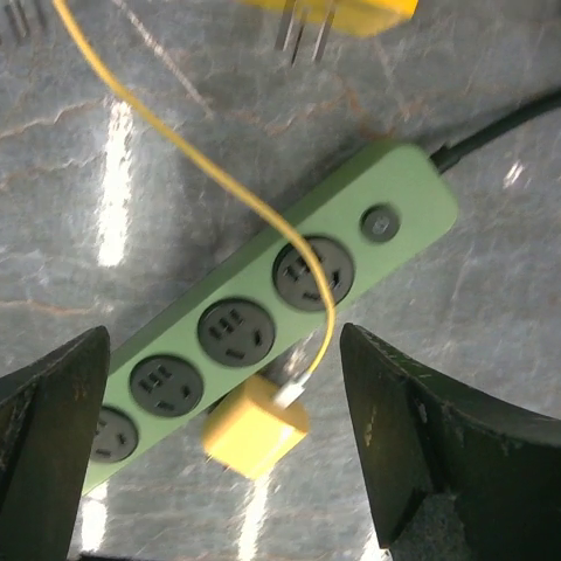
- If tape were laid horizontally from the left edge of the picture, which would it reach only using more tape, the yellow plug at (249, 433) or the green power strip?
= the green power strip
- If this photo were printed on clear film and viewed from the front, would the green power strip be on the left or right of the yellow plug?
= right
